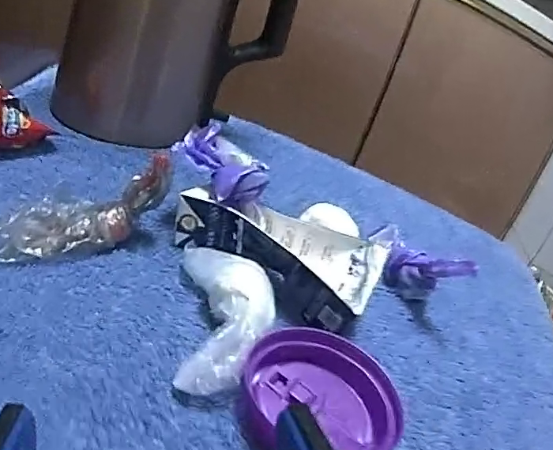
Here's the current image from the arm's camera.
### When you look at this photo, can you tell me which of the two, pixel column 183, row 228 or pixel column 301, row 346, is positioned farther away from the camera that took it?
It would be pixel column 183, row 228.

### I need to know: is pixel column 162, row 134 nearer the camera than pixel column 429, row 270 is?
No.

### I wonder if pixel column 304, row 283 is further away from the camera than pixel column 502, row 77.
No.

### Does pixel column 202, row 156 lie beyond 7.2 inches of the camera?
Yes.

